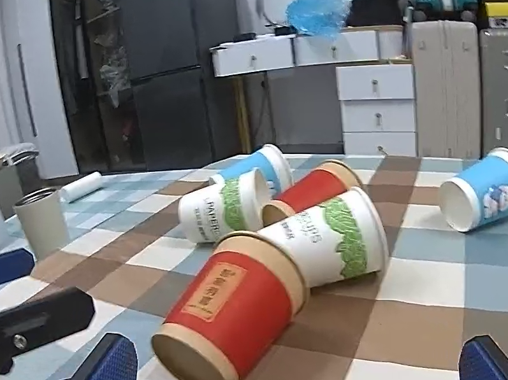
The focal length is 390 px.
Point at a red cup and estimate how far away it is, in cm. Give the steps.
Position in the image: (324, 184)
Edge pixels: (262, 209), (352, 170)
Size in pixels = √((352 - 262)² + (209 - 170)²) = 98 px
Actual size ≈ 9.5 cm
Depth = focal length · actual size / size in pixels = 390 · 9.5 / 98 = 37.8 cm
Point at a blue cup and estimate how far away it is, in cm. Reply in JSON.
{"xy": [494, 190], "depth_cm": 34.1}
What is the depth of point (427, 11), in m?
1.463
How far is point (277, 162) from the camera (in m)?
0.459
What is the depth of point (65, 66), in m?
2.228
